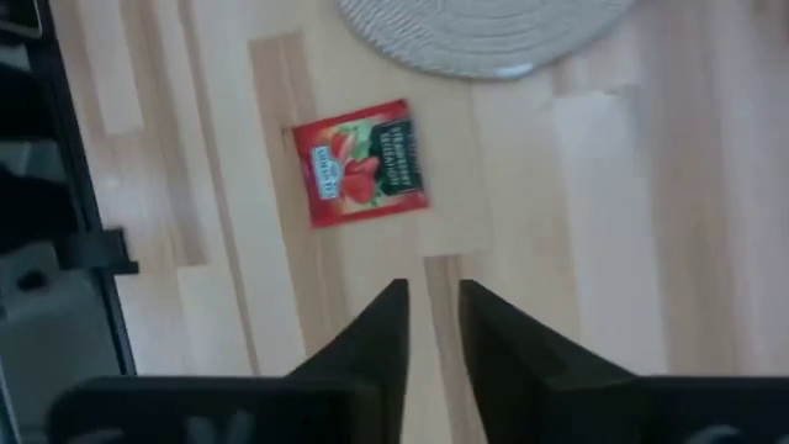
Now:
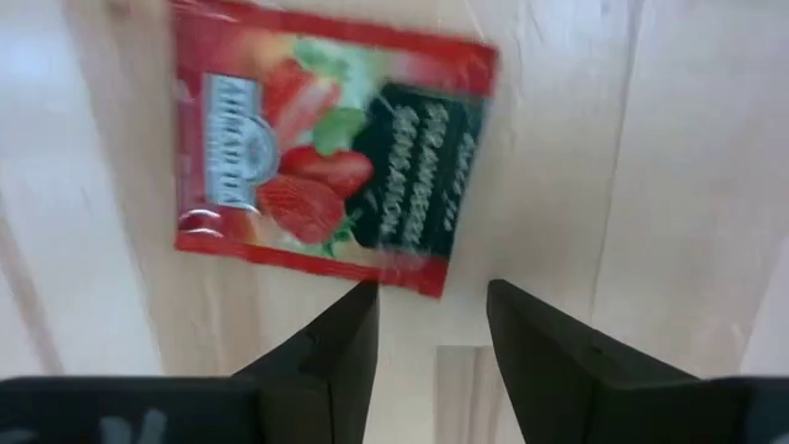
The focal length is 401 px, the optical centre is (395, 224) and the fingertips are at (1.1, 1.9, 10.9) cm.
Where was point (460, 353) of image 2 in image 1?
[435, 258]
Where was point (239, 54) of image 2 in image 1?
[320, 138]
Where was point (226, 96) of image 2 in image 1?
[319, 154]
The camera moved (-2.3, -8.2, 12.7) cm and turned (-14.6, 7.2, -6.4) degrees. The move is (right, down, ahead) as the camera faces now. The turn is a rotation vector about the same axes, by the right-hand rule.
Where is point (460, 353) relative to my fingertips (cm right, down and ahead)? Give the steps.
Same point in image 1: (435, 258)
Lens distortion: small
Without the rotation = (435, 258) rotated by (14.6, -7.2, 6.4) degrees = (386, 157)
Disparity in y = 157 - 353 = -196 px
Pixels from centre = 157 - 224 = -67 px
Depth = (focal length * move down - pixels from centre * move ahead) / disparity = (401 * (-8.2) - (-67) * 12.7) / (-196) = (-3288.2 - (-850.9)) / (-196) = -2437.3 / (-196) = 12.4 cm
Right of the camera = (x - centre x) * depth / focal length = (460 - 395) * 12.4 / 401 = 2.0 cm
Down from the camera = (y - centre y) * depth / focal length = (353 - 224) * 12.4 / 401 = 4.0 cm
Offset = (right, down, depth) - fingertips = (2.0, 4.0, 12.4) - (1.1, 1.9, 10.9) = (0.9, 2.1, 1.5) cm
Is that point where the fingertips would close? no
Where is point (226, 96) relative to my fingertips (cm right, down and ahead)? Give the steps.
Same point in image 1: (319, 154)
Lens distortion: small
Without the rotation = (319, 154) rotated by (14.6, -7.2, 6.4) degrees = (271, 24)
Disparity in y = 24 - 96 = -72 px
Pixels from centre = 24 - 224 = -200 px
Depth = (focal length * move down - pixels from centre * move ahead) / disparity = (401 * (-8.2) - (-200) * 12.7) / (-72) = (-3288.2 - (-2540)) / (-72) = -748.2 / (-72) = 10.4 cm
Right of the camera = (x - centre x) * depth / focal length = (226 - 395) * 10.4 / 401 = -4.4 cm
Down from the camera = (y - centre y) * depth / focal length = (96 - 224) * 10.4 / 401 = -3.3 cm
Offset = (right, down, depth) - fingertips = (-4.4, -3.3, 10.4) - (1.1, 1.9, 10.9) = (-5.5, -5.2, -0.5) cm
Is that point where the fingertips would close? no
